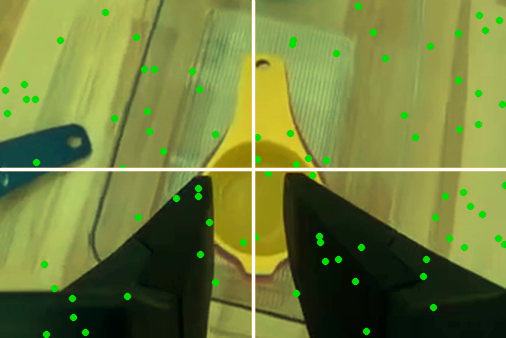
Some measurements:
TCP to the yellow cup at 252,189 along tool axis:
8 inches.
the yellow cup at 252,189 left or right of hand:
Right.
